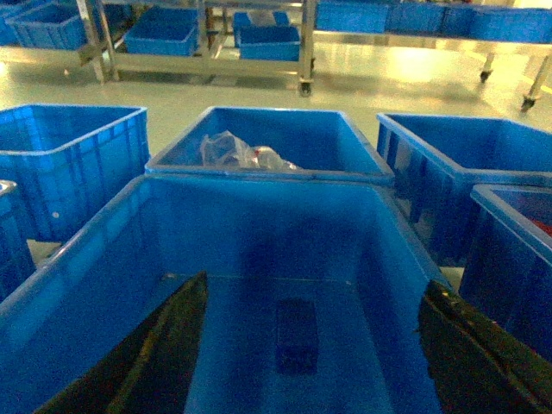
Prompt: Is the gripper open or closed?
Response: The gripper is open.

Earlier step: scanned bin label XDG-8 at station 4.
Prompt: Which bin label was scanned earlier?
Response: The scanned bin label was XDG-8.

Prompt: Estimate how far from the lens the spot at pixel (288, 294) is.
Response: 49.2 cm

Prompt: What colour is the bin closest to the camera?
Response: The closest bin is blue.

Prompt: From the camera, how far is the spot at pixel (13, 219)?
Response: 42.1 cm

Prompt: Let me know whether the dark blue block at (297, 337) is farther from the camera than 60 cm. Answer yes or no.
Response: no

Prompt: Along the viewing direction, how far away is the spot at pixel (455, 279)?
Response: 56.6 cm

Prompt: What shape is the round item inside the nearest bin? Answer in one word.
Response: Rectangular

